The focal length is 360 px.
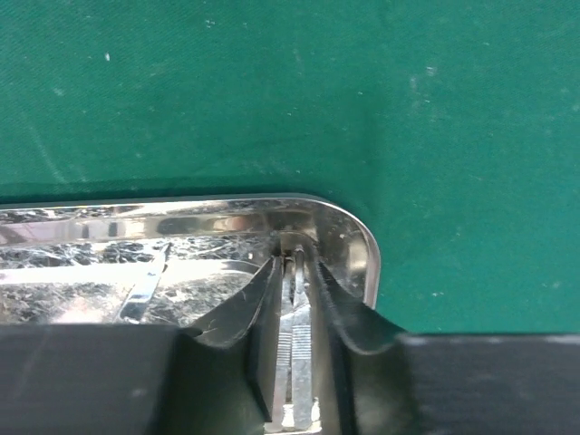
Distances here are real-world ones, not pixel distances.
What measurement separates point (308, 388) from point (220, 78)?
14.9 cm

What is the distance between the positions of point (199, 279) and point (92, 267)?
0.04 m

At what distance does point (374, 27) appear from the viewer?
10.6cm

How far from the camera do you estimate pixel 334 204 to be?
0.14 meters

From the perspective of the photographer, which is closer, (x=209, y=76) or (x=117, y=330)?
(x=117, y=330)

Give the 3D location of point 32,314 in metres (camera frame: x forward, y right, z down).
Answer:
(0.154, -0.116, 0.040)

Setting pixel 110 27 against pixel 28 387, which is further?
pixel 110 27

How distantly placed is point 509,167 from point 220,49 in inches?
4.36

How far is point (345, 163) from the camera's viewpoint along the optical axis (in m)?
0.13

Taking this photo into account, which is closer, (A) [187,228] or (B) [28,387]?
(B) [28,387]

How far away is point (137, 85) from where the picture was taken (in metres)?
0.11

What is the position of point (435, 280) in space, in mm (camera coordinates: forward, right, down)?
(161, 63, 26)

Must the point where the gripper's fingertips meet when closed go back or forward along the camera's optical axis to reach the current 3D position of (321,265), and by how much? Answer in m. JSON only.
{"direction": "back", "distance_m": 0.018}

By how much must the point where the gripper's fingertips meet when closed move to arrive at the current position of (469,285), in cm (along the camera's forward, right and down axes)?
(1.4, 8.1, 1.1)

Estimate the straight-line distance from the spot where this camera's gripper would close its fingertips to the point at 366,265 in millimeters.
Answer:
31

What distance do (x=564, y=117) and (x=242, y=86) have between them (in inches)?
4.41

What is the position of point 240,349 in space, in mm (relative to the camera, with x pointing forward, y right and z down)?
(44, -7, 16)

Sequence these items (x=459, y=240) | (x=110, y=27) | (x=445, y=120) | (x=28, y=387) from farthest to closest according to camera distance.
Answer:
(x=459, y=240)
(x=445, y=120)
(x=110, y=27)
(x=28, y=387)

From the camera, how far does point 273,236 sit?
142 millimetres

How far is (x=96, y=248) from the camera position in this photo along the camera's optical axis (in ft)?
0.46

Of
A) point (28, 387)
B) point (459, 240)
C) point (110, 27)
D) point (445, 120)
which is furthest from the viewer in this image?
point (459, 240)

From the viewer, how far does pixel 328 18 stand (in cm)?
10.4

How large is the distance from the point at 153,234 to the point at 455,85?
0.395ft

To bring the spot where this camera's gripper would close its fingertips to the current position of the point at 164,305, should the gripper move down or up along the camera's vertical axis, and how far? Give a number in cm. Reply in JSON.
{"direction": "down", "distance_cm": 1.9}

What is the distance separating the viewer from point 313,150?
4.92 inches

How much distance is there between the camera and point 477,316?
17.5cm

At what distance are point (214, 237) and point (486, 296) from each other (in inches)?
5.09
